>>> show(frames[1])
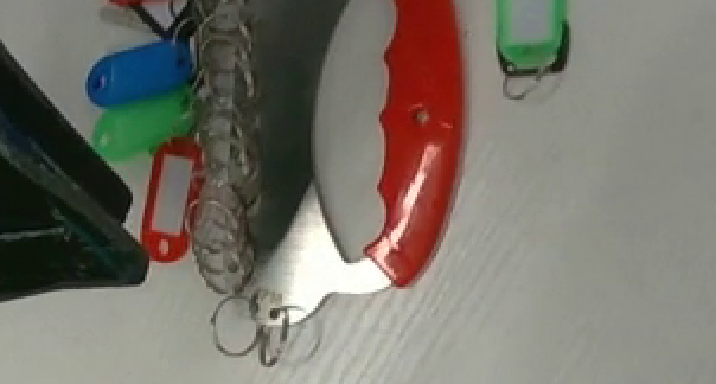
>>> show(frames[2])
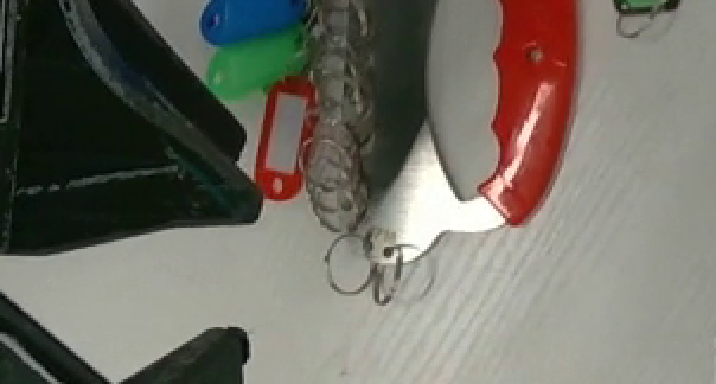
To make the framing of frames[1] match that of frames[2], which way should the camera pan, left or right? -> Left
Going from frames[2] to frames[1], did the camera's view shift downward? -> No
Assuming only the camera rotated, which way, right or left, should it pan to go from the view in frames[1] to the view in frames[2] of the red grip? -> Left
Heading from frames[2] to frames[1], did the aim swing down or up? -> Up
